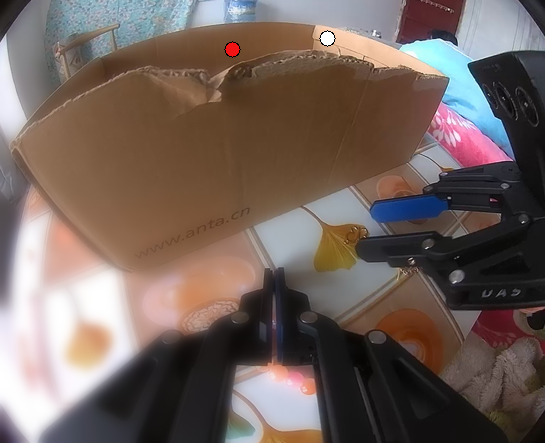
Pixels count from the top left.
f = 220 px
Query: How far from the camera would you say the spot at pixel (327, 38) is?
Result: 22.2 cm
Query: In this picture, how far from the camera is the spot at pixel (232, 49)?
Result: 21.6 cm
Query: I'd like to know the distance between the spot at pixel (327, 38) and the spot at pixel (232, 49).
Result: 13.4 cm
